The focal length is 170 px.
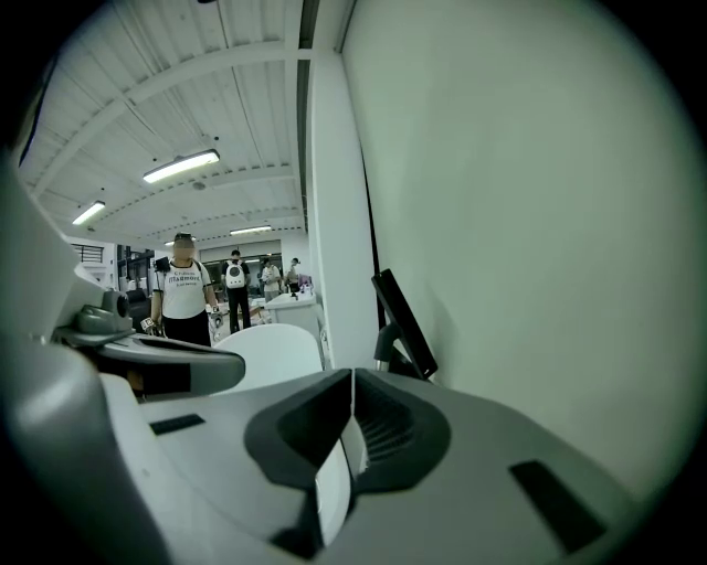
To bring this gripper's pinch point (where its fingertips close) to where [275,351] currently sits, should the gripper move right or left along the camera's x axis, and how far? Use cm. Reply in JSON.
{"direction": "left", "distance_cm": 52.6}

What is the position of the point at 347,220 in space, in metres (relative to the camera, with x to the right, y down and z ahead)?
(-0.025, -0.246, 0.625)

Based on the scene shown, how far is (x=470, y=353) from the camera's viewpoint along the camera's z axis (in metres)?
0.247

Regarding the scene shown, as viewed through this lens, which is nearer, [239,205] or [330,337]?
[330,337]

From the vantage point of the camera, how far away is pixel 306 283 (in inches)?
80.16

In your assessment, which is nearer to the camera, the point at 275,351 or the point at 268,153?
the point at 275,351

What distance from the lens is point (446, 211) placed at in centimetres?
26.6

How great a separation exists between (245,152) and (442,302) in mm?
3034

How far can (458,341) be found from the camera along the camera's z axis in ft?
0.899

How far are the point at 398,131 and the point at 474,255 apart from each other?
0.387 m

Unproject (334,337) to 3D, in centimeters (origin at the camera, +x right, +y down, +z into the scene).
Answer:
(-7.6, 21.0, 62.7)

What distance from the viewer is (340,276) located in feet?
2.053

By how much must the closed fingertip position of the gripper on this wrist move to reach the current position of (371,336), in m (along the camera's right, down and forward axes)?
(0.080, 0.163, 0.552)

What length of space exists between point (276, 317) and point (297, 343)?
1.975ft

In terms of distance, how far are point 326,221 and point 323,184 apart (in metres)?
0.156

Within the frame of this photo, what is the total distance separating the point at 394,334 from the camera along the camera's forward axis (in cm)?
34.9

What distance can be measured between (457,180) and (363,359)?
66.2 cm

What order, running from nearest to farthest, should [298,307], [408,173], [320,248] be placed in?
[408,173] < [320,248] < [298,307]

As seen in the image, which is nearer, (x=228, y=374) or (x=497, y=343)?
(x=228, y=374)

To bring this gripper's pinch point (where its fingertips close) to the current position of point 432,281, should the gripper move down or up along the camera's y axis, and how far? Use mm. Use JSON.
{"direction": "up", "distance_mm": 56}

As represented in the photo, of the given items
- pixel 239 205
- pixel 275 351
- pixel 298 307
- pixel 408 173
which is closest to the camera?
pixel 408 173

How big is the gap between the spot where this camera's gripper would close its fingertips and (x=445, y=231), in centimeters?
29.0

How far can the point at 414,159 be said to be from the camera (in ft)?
1.040

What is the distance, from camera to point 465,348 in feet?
0.845

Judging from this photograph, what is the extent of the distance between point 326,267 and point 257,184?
10.877 ft

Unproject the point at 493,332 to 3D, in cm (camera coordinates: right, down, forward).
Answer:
(20.9, 7.5, 20.2)

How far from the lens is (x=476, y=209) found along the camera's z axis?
0.206 m
